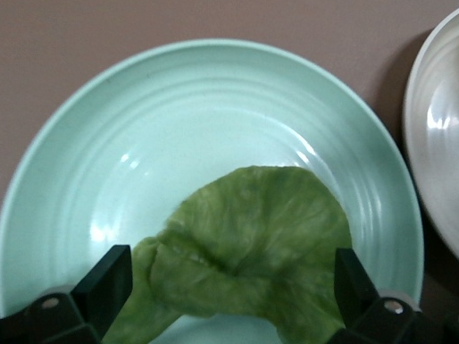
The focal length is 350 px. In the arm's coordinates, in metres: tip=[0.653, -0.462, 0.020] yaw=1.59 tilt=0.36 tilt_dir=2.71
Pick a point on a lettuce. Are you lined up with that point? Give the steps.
Lettuce: at (253, 247)
Where the gripper would land: (232, 262)
Error right in the picture ~ 0.010 m
Error up in the picture ~ 0.007 m
Picture right, in the arm's axes = (cos(yaw), sin(yaw)) = (cos(1.59), sin(1.59)) = (-0.019, 1.000)
Picture up, in the arm's axes = (-sin(yaw), cos(yaw)) = (-1.000, -0.019)
Move = error right * picture right + error up * picture up = 0.010 * (-0.019, 1.000) + 0.007 * (-1.000, -0.019) = (-0.007, 0.010) m
Target = tip + move = (0.653, -0.462) + (-0.007, 0.010) = (0.646, -0.452) m
Length of the move = sqrt((-0.007)**2 + 0.010**2) = 0.012 m
Lined up (within 0.02 m)? 0.012 < 0.02, so yes
